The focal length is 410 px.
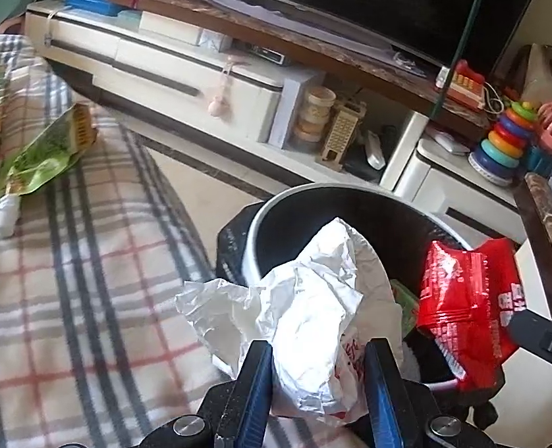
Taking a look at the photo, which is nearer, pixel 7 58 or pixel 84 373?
pixel 84 373

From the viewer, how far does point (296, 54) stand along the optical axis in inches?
41.00

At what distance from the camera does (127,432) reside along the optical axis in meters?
0.171

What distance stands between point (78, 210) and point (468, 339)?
0.860 ft

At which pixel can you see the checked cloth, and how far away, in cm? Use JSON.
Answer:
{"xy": [6, 343], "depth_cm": 18.1}

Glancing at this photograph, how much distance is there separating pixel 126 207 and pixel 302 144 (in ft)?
3.185

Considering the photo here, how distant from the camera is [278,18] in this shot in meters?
1.075

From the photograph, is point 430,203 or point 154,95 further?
point 154,95

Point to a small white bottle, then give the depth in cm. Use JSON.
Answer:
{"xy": [6, 214], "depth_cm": 23.6}

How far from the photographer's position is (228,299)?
13.9cm

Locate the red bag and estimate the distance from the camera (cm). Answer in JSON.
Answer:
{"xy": [467, 310], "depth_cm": 17.8}

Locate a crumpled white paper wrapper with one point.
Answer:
(309, 303)

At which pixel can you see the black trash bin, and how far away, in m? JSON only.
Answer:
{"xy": [269, 218], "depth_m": 0.298}

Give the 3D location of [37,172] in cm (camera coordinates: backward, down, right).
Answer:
(-25.4, -3.9, -17.1)

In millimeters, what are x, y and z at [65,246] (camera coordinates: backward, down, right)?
(-244, 13, -140)

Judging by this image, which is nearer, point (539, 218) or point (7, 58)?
point (7, 58)

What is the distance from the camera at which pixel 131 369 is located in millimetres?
200

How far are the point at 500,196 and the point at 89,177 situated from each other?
1.016 m

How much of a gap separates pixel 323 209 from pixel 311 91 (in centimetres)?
85.6

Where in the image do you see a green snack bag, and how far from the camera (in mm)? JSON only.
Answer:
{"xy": [52, 145], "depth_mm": 297}

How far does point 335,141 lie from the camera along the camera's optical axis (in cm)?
118.1

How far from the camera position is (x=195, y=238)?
292 mm

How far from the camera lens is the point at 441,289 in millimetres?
192
